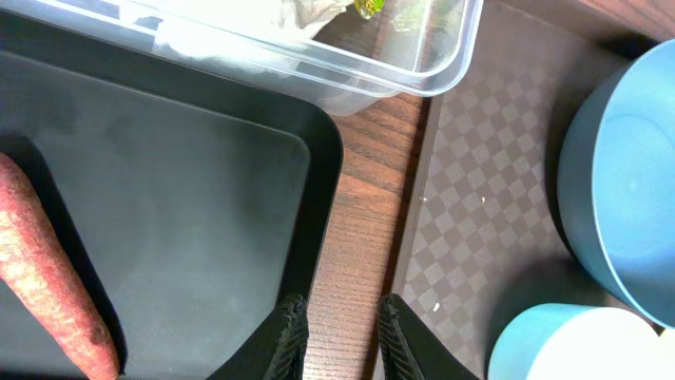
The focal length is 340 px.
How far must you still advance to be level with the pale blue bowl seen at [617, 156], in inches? 7.4 in
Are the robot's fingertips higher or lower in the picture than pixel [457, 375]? higher
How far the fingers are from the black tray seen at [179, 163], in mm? 140 mm
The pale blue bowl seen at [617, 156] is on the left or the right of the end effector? right
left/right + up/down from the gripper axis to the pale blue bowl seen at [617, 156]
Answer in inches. right by 8.8 in and down by 0.9 in
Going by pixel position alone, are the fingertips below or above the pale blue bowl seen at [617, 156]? below
